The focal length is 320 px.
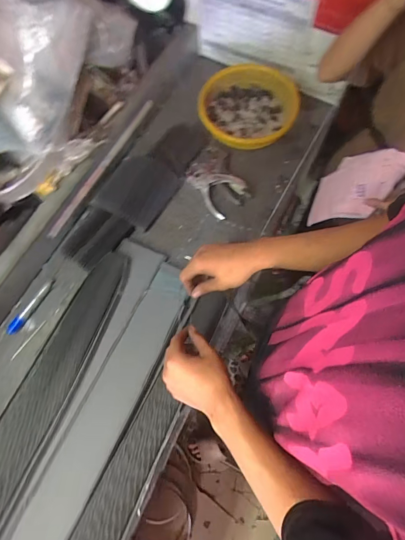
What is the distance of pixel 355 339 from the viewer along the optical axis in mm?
286

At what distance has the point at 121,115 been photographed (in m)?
0.761

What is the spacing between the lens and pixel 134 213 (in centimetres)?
71.8

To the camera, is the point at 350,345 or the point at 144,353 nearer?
the point at 350,345

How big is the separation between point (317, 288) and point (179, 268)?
33.8cm

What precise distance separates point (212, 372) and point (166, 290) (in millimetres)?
236

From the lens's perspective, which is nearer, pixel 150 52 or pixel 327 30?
pixel 327 30

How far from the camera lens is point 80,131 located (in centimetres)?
71.9

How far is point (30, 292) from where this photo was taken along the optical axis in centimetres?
69.2

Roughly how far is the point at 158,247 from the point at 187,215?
0.329 ft

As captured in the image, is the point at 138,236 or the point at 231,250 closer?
the point at 231,250

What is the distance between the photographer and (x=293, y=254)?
504 mm

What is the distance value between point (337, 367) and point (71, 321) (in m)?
0.503

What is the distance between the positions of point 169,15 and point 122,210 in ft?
1.691

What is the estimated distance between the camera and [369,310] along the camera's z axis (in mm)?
288

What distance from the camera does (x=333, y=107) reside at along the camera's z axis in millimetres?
834

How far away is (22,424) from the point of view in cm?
56.1

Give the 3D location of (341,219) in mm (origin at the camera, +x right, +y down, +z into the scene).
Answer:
(321, -117, 748)

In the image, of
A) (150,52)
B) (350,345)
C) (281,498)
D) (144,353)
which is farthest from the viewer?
(150,52)

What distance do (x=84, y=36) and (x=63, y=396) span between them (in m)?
0.671

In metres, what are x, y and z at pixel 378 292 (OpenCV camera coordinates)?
(0.155, 0.019, 0.286)

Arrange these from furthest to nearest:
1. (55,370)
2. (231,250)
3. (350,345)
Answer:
1. (55,370)
2. (231,250)
3. (350,345)

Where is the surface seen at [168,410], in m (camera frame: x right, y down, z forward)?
(-0.062, 0.254, 0.587)
